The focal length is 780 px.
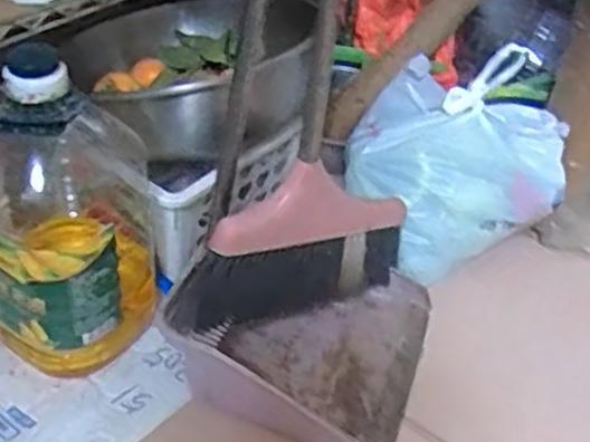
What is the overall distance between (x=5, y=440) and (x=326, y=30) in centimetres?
47.6

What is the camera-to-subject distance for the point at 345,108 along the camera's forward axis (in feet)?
3.458

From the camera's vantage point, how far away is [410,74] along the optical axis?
37.25 inches

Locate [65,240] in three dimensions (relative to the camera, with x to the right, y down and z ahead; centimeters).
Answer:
(-19.8, 1.7, 67.1)

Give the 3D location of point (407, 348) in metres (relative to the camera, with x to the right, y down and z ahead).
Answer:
(0.123, 0.140, 0.849)

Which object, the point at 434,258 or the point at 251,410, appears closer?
the point at 251,410

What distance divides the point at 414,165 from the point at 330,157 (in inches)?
6.24

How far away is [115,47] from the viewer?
35.52 inches

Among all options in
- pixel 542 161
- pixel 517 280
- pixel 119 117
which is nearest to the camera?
pixel 119 117

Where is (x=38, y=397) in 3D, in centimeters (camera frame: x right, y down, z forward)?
(-25.3, 17.5, 77.1)

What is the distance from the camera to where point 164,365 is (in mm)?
804

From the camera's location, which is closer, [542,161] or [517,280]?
[542,161]

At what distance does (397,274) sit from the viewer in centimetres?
89.2

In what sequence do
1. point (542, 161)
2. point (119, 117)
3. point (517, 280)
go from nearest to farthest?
point (119, 117), point (542, 161), point (517, 280)

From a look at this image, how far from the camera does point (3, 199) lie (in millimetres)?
760

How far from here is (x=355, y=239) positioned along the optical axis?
2.675 ft

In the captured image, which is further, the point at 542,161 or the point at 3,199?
the point at 542,161

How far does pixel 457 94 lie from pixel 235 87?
12.75 inches

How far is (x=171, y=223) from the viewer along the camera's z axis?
0.807 metres

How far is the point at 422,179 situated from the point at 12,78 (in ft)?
1.475

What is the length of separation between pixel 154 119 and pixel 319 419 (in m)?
0.335

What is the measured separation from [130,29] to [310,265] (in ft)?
1.173

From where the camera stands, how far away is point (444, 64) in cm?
109.8
